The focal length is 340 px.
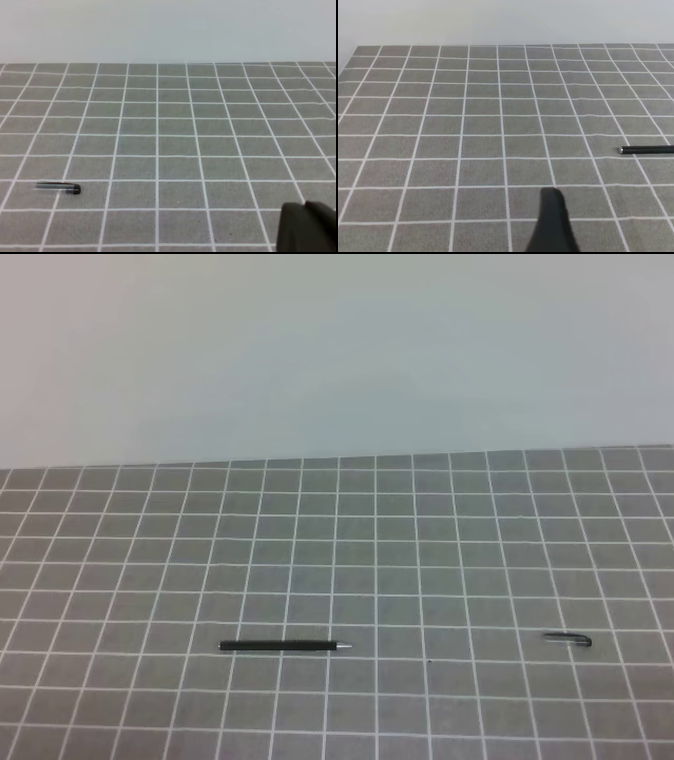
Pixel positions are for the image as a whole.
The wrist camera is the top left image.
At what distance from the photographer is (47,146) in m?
0.39

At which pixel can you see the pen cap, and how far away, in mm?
[76,189], 334 mm

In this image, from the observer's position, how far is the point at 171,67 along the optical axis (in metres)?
0.57

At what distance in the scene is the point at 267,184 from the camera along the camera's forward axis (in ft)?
1.17

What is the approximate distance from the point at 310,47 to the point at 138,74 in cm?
29.6

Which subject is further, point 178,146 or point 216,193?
point 178,146

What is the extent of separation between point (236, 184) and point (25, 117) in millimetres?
271

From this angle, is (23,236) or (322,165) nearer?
(23,236)

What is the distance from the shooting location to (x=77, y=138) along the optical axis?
1.322 feet

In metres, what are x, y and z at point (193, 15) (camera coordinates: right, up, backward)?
(0.039, 0.170, -0.535)

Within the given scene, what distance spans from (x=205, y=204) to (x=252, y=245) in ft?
0.18

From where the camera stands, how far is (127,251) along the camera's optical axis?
0.28m

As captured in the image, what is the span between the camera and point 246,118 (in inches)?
18.02

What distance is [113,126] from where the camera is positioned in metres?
0.43

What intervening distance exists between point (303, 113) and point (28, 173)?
35.7 centimetres

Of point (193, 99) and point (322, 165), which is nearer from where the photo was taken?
point (322, 165)

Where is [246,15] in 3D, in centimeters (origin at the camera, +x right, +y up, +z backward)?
(12.2, 17.1, -54.5)

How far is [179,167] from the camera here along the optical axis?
37.0cm
